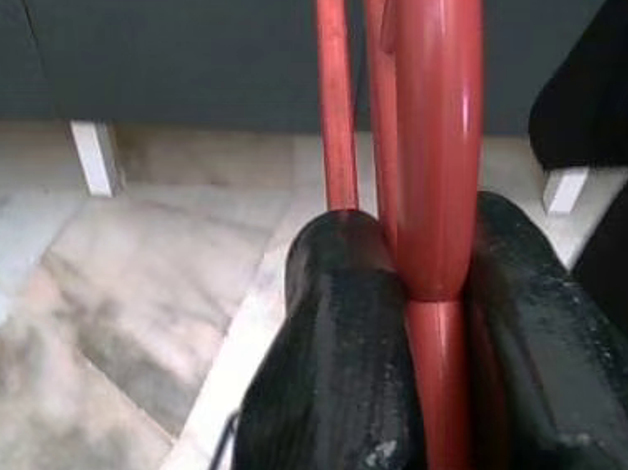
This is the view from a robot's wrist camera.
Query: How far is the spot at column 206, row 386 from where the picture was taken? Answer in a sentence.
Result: Its depth is about 898 millimetres.
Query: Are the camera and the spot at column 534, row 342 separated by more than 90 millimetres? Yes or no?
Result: no
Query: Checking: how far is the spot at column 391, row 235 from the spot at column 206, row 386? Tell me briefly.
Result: Just about 860 millimetres.
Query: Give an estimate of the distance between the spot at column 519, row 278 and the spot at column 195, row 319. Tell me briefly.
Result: Somewhere around 928 millimetres.
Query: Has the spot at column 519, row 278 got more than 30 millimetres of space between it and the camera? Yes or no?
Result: yes
